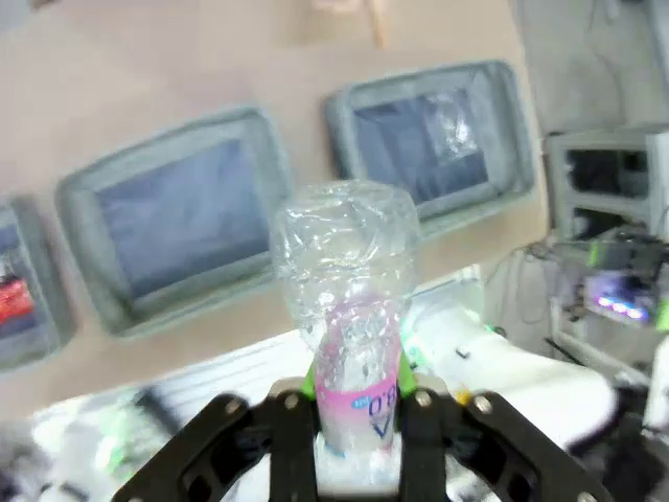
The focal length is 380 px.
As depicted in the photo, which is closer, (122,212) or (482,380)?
(122,212)

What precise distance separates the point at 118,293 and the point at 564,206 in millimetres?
1815

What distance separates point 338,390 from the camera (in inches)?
3.96

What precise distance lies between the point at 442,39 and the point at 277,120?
0.297 metres

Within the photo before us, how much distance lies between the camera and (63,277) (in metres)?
0.445

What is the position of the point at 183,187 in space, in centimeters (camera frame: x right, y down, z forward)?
(-20.4, -9.1, 46.9)

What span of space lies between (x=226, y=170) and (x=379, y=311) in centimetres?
43.0

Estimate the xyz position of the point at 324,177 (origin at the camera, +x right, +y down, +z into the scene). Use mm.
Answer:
(-19, -111, 522)

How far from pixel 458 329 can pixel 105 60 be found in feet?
2.417

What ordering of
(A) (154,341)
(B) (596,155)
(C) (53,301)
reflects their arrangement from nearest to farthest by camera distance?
(C) (53,301), (A) (154,341), (B) (596,155)

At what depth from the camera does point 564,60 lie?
62.81 inches

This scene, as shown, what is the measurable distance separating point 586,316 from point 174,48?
7.732ft

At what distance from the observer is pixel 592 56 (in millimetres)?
1644

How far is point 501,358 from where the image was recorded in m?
0.563

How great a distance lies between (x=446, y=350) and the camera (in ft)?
2.187

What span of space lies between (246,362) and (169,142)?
436 millimetres

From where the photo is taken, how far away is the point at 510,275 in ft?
5.681

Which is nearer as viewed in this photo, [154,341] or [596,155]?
[154,341]

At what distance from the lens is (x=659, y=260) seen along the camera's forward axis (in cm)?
23.7

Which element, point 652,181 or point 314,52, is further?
point 652,181

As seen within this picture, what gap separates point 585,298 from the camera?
6.153ft

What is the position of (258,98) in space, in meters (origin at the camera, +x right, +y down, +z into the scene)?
(-0.107, -0.213, 0.475)

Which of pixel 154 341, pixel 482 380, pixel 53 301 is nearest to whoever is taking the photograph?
pixel 53 301
